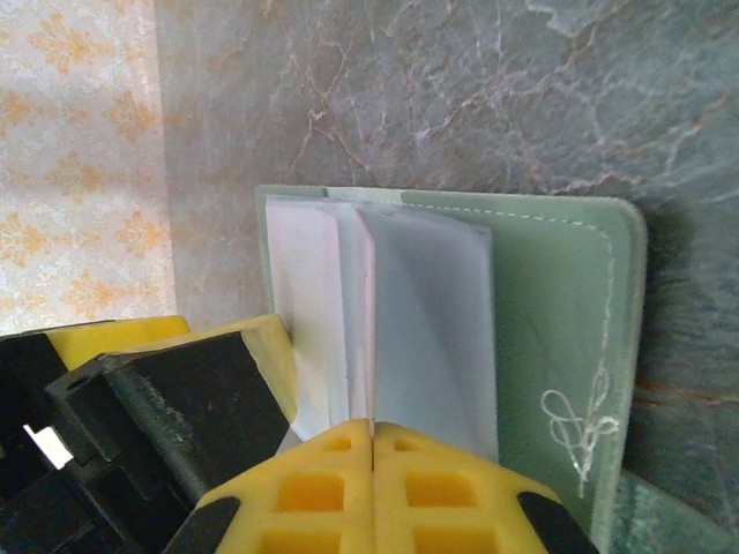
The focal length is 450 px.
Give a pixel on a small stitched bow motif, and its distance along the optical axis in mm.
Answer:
(574, 425), 72 mm

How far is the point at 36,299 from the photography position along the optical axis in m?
0.52

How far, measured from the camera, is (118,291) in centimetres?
56.5

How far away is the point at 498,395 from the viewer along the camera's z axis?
3.38 inches

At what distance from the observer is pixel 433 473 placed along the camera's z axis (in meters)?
0.07

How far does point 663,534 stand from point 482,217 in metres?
0.06

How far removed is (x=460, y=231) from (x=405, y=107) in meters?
0.04

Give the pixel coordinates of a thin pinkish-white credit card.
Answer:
(372,335)

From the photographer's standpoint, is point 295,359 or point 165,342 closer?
point 165,342

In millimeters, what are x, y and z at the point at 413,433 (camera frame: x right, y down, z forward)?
(7, 30, 83)

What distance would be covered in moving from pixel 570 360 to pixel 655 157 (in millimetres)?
32

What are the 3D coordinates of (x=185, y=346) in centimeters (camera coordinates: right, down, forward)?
(-5.2, 2.0, 12.4)

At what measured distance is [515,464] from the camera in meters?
0.08

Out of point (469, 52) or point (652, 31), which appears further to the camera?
point (469, 52)

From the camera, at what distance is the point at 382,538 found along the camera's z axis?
5.5cm

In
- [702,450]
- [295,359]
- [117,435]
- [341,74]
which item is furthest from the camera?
[295,359]

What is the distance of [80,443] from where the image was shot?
0.387ft

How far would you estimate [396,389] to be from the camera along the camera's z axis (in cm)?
11.1

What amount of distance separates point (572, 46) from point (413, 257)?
48 millimetres
